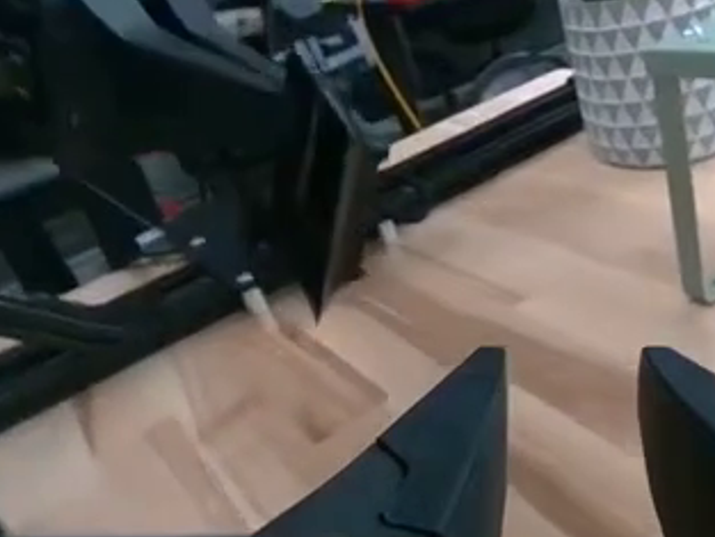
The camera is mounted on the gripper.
Q1. What's the distance from my viewpoint to the spot at (156, 515) in cm?
A1. 37 cm

Q2. Please report the distance between the lens and the spot at (238, 289). (in cm)
A2. 51 cm

Q3. distance camera the spot at (195, 458)
(in cm)
A3. 40 cm

Q4. depth from camera for the spot at (218, 316)
(in cm)
A4. 53 cm

Q5. The spot at (542, 455) is how far from the camera in cm?
A5. 31 cm

Q6. What is the true 3D distance from the spot at (156, 515) to the spot at (624, 108) in cm?
A6. 39 cm

Q7. Range to the spot at (624, 108) in cm?
A7. 50 cm

Q8. Depth to the spot at (524, 23), please. (in cm)
A8. 345 cm

